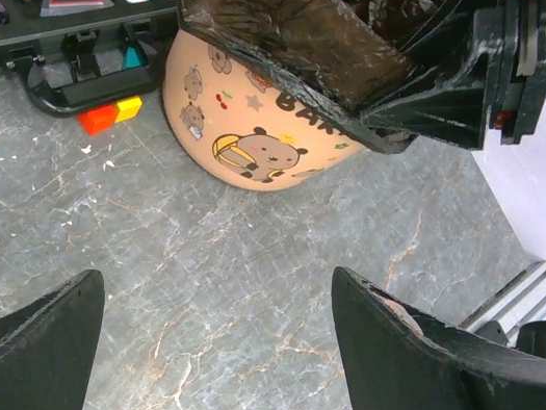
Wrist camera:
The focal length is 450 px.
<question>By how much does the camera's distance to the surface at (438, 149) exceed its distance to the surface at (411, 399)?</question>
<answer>Close to 0.640 m.</answer>
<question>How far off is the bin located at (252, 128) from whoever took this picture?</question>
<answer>About 0.387 m from the camera.</answer>
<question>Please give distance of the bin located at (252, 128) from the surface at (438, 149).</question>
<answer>The distance is about 0.437 m.</answer>
